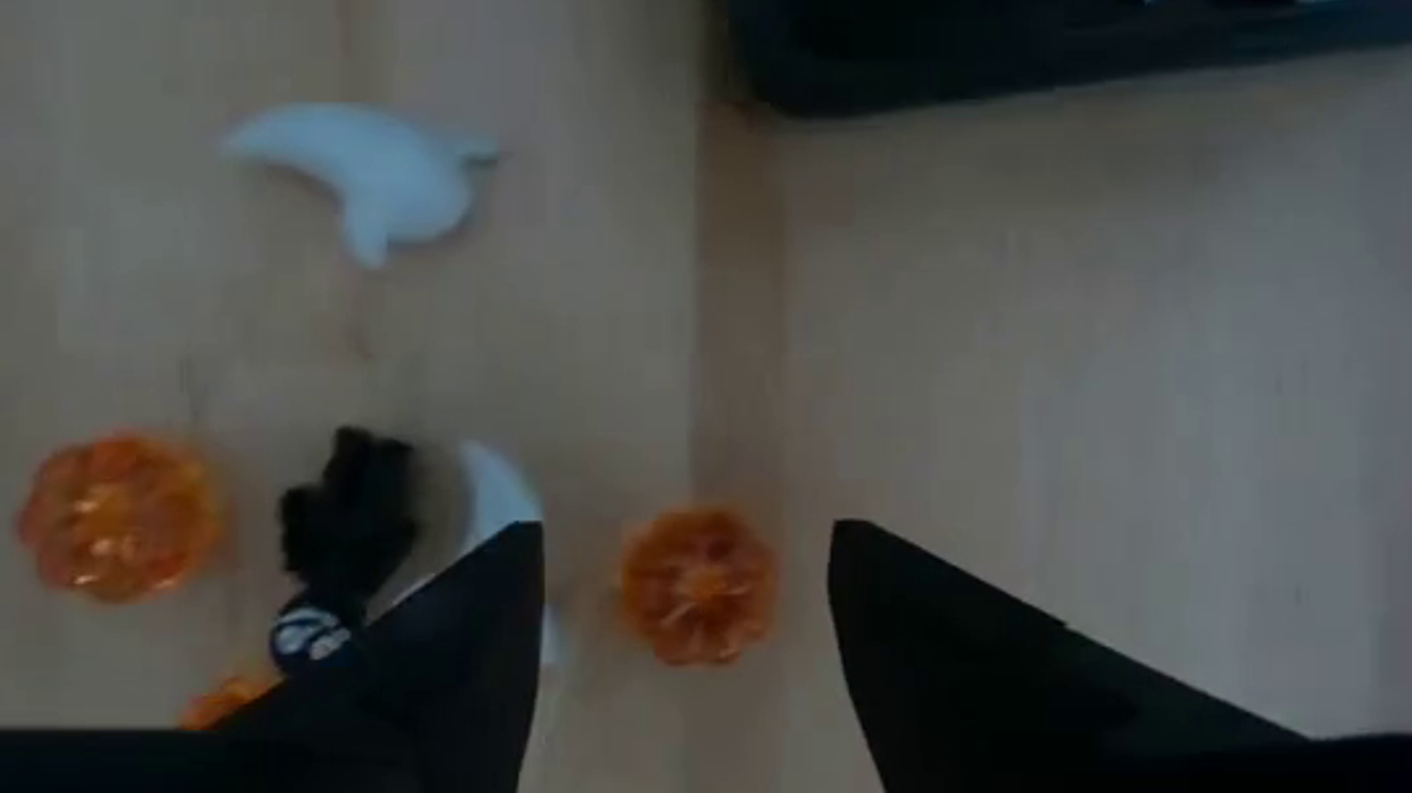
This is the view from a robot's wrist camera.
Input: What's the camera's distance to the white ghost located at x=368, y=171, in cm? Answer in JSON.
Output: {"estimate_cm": 12.2}
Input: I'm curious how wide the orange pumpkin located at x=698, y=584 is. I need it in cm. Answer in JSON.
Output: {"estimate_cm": 2.3}
